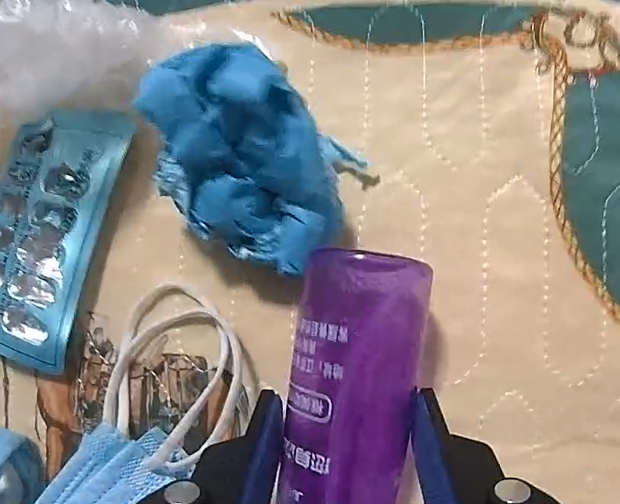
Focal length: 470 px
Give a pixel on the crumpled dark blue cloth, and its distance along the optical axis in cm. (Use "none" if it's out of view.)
<247, 167>, 12.3cm
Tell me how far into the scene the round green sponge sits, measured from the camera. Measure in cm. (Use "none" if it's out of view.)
none
